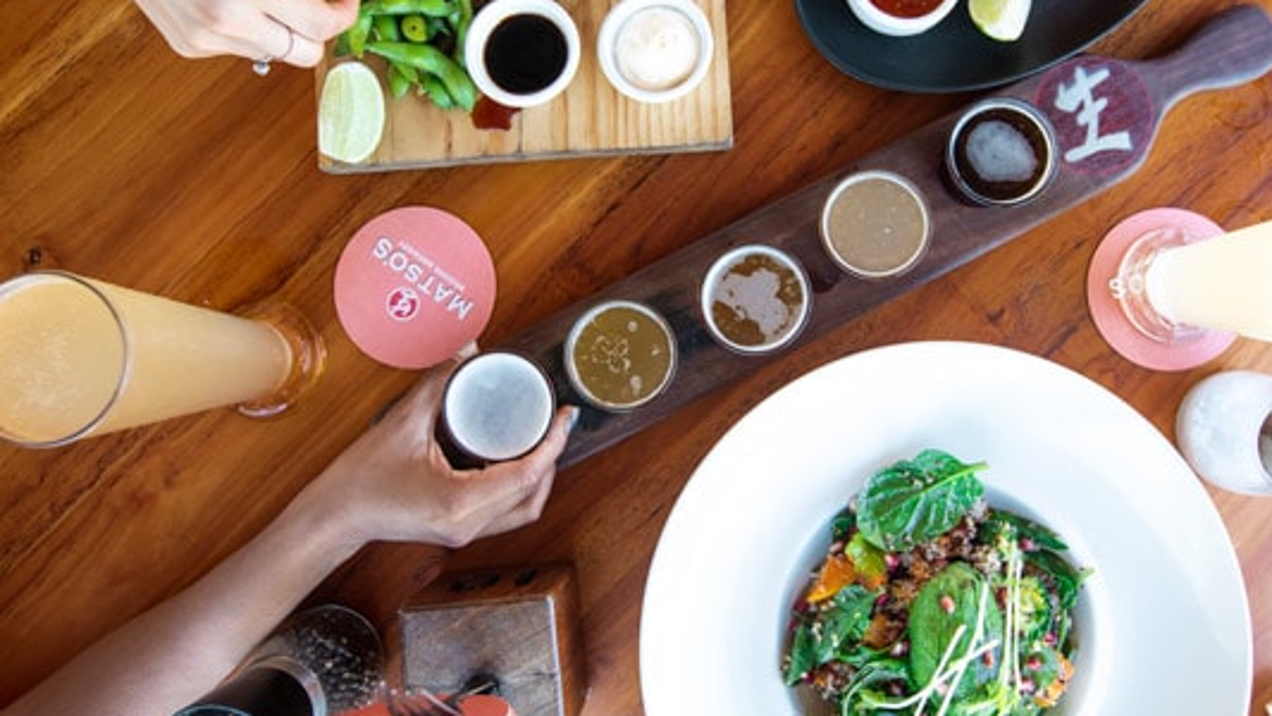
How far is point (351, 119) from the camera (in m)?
0.59
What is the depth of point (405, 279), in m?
0.61
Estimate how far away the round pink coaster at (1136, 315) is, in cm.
61.8
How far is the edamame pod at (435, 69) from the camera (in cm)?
58.6
